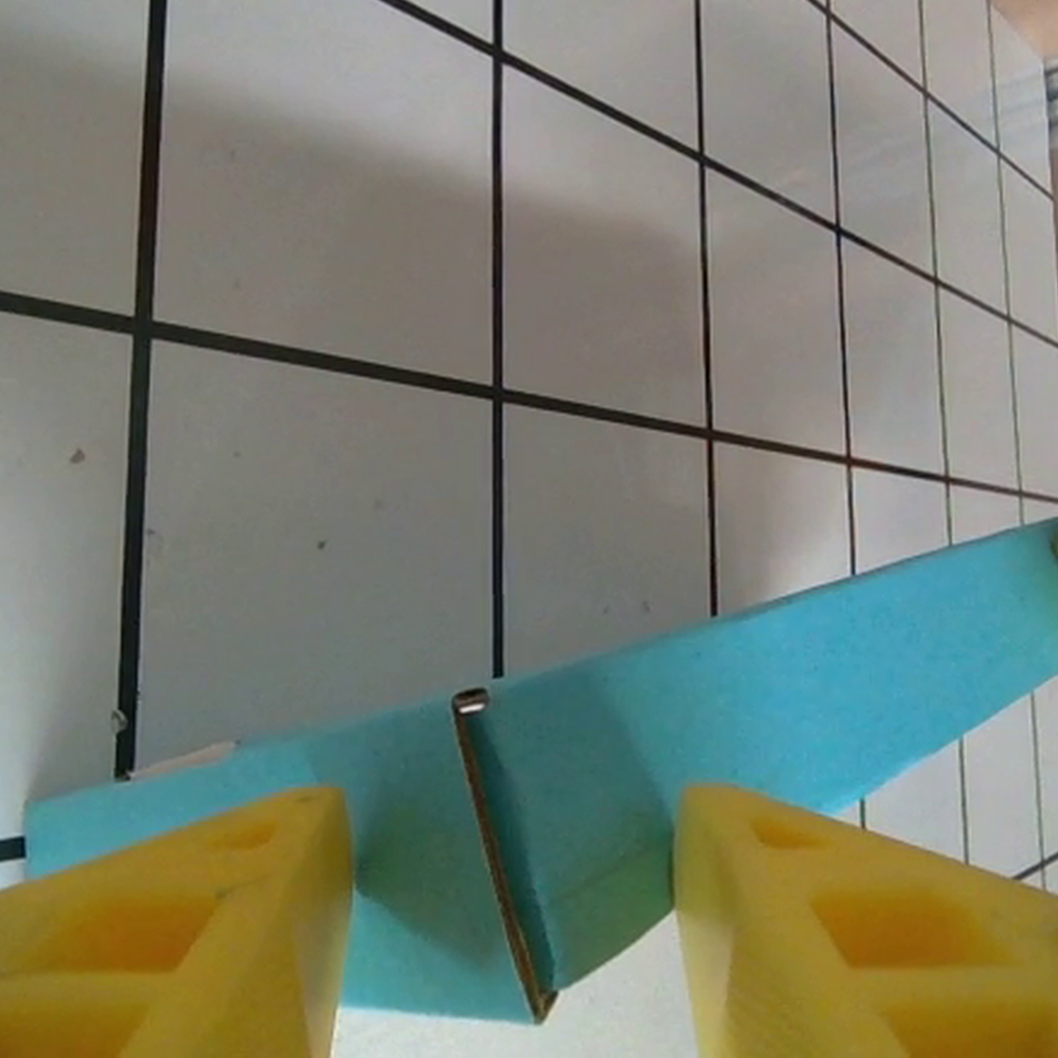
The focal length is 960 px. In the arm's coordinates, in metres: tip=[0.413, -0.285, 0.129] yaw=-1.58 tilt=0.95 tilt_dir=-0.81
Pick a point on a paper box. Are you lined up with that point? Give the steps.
Paper box: pixel (812, 684)
Where the gripper would land if it went straight down: (507, 831)
Error right in the picture ≈ 0.045 m
Error up in the picture ≈ 0.012 m
Picture right, in the arm's axes = (cos(yaw), sin(yaw)) = (cos(-1.58), sin(-1.58)) = (-0.009, -1.000)
Picture up, in the arm's axes = (-sin(yaw), cos(yaw)) = (1.000, -0.009)
Move = error right × picture right + error up × picture up = 0.045 × (-0.009, -1.000) + 0.012 × (1.000, -0.009) = (0.012, -0.045) m
Goal = tip + move = (0.413, -0.285) + (0.012, -0.045) = (0.425, -0.330) m
Distance to move = √(0.012² + (-0.045)²) = 0.047 m
Lined up (within 0.02 m)? 0.047 ≥ 0.02, so no
